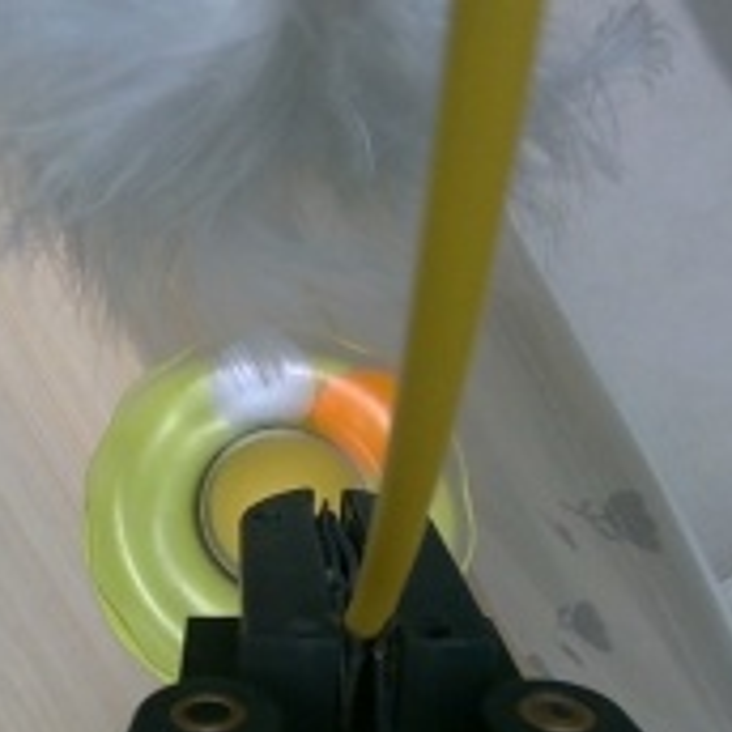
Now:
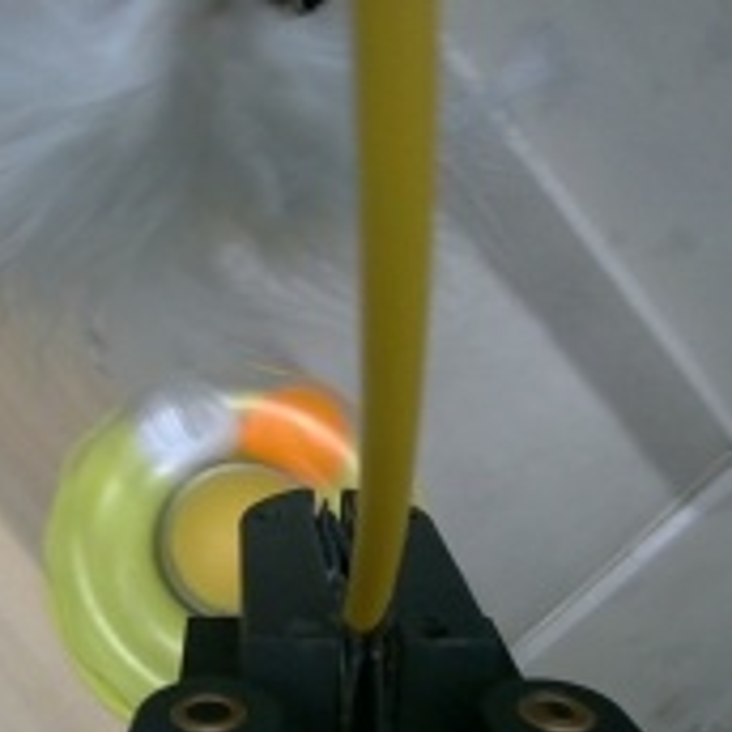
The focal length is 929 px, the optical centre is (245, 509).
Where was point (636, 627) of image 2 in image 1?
out of view
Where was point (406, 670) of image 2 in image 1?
on the gripper
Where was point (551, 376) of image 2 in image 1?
out of view
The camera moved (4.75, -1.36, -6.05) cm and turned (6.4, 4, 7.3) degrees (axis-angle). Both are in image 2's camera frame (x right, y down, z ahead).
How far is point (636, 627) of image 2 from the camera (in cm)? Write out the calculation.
In image 1: out of view, so can't triangulate
Estimated depth ≈ 44.2 cm
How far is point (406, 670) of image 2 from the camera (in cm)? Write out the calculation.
In image 1: it moves with the camera, so can't triangulate
Estimated depth ≈ 8.0 cm
